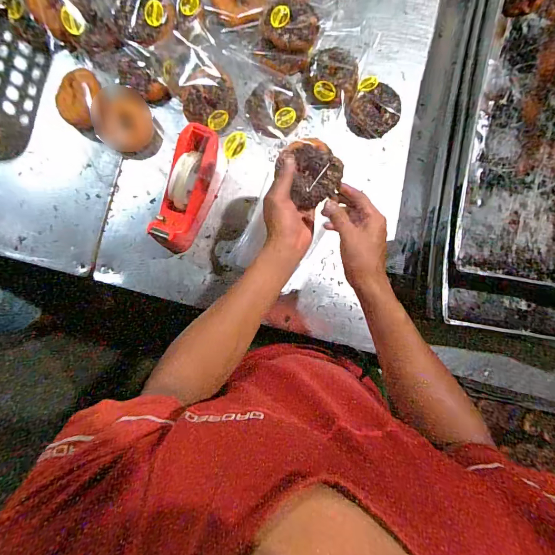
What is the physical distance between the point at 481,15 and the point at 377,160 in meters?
0.294

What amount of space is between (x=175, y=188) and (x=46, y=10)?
1.209 ft

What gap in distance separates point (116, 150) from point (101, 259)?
203 mm

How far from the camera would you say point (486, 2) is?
633 mm

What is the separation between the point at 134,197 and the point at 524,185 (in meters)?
0.719

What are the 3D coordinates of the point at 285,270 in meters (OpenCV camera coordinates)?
(0.011, -0.010, 0.486)

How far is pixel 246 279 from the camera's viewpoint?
18.41 inches

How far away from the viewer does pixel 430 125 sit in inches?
28.20

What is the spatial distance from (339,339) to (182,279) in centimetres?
32.3

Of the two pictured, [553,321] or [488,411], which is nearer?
[553,321]

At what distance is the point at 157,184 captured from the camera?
67.3 cm

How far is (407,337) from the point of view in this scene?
45.5 centimetres

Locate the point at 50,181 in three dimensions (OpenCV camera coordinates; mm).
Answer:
(-426, -179, 674)

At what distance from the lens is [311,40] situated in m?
0.646

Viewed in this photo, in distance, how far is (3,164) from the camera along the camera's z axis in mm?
666

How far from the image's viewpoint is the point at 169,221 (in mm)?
608

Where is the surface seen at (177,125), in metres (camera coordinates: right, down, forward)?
(-0.183, -0.279, 0.659)

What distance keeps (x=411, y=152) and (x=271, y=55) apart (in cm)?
33.1

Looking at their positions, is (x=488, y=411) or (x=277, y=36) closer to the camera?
(x=277, y=36)

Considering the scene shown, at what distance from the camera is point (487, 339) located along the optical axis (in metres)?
0.742
